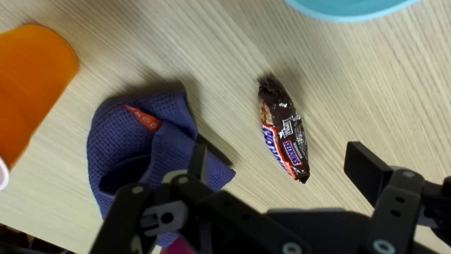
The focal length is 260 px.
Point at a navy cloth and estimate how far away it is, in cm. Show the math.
Pixel: (119, 141)
Edges: (88, 165), (197, 129)
Apparent size = √((197 − 88)² + (165 − 129)²) = 115 px
True size ≈ 11.6 cm
Distance = focal length × true size / apparent size = 260 × 11.6 / 115 = 26.2 cm
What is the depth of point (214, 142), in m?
0.299
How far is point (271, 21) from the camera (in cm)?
20.0
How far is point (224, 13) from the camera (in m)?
0.199
